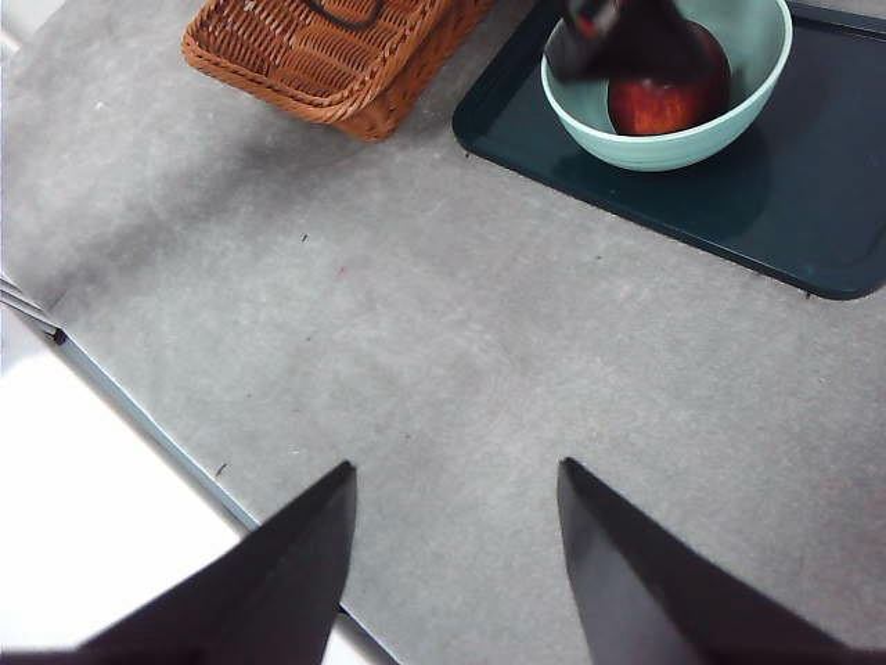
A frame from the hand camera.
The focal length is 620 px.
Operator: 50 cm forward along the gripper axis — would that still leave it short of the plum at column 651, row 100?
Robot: no
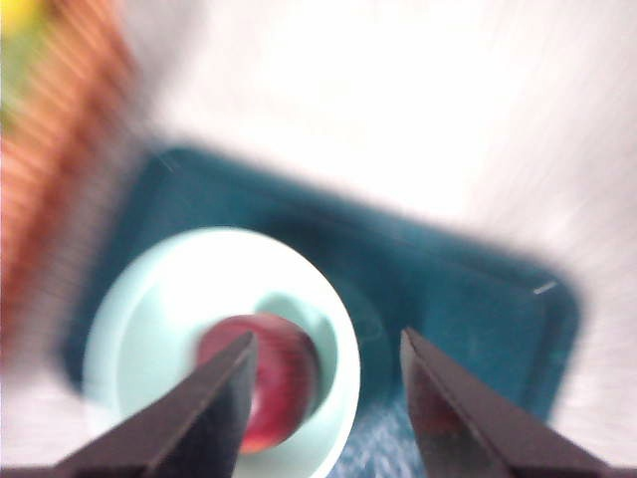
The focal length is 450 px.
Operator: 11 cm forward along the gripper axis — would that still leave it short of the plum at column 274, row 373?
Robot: no
